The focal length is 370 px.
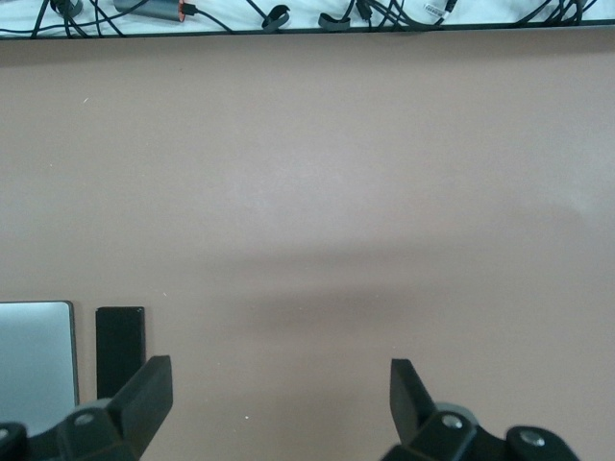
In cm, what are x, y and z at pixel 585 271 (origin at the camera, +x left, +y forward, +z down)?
(-43.7, 58.4, 6.2)

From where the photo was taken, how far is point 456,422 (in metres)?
0.102

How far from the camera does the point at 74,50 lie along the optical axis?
55.2 cm

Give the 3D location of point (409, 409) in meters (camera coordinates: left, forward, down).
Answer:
(-0.032, 0.118, 0.057)

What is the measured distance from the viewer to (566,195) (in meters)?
0.578

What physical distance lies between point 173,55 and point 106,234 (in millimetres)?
291

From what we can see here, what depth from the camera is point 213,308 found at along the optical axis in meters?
0.575

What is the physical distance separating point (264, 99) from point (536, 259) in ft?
1.613

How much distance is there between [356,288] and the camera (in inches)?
22.75

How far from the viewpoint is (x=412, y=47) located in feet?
1.843

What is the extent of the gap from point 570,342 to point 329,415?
0.403 m

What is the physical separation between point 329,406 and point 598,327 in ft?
1.472

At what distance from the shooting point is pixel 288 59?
1.835 ft

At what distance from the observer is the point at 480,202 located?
1.889ft

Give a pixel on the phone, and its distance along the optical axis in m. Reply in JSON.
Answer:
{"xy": [118, 348], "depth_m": 0.569}
